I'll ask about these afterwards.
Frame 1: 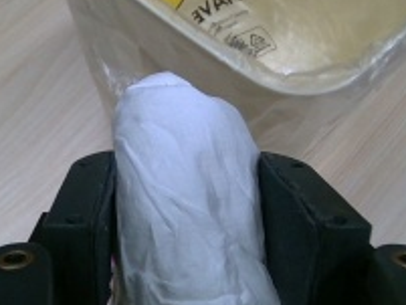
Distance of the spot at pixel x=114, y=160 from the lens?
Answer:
10.3 cm.
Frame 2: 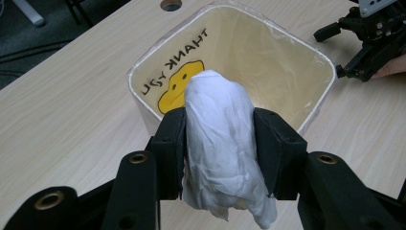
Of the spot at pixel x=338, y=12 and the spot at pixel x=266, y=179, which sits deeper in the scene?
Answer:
The spot at pixel x=338, y=12.
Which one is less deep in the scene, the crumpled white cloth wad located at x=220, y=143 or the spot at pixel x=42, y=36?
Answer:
The crumpled white cloth wad located at x=220, y=143.
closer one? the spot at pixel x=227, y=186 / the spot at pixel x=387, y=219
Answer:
The spot at pixel x=387, y=219.
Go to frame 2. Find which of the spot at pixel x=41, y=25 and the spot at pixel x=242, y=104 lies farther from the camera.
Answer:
The spot at pixel x=41, y=25.
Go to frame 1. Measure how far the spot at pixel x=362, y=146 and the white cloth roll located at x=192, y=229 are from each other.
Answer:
24.7 cm.
